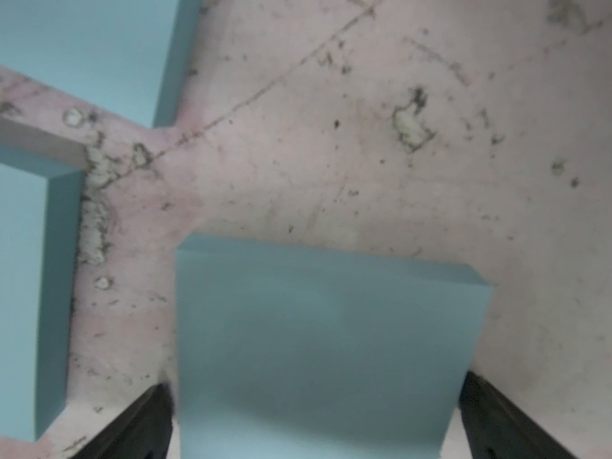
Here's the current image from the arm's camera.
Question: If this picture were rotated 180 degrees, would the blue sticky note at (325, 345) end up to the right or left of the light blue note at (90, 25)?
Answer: left

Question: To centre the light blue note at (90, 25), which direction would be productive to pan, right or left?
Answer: left

